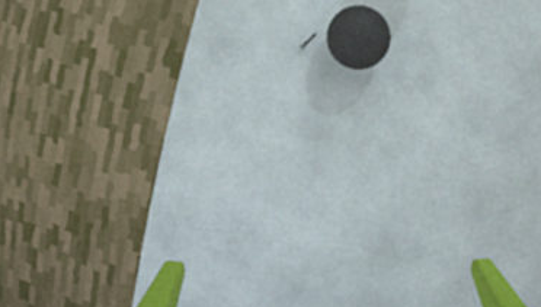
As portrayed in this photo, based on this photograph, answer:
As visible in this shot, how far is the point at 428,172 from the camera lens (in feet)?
1.526

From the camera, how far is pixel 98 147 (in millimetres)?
1502

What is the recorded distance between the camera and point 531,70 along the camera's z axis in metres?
0.435

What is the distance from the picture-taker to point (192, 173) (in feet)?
1.602

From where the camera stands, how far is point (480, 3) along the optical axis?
0.427m

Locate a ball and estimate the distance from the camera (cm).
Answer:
[358, 37], 39.1 cm

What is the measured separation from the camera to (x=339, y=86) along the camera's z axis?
45.7 centimetres

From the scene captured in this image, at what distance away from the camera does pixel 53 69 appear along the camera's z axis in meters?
1.468

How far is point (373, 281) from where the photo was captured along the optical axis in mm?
493
